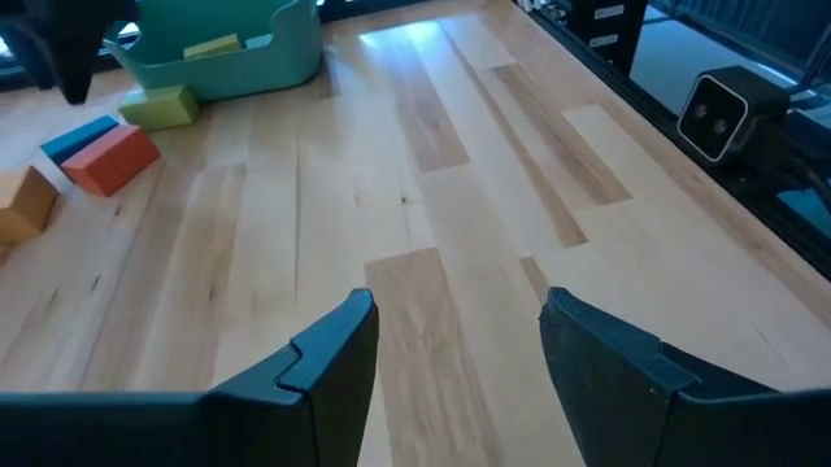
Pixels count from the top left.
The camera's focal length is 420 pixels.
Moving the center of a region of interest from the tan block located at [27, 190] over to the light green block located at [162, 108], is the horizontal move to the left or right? right
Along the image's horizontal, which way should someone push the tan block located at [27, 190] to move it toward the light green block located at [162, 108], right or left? right
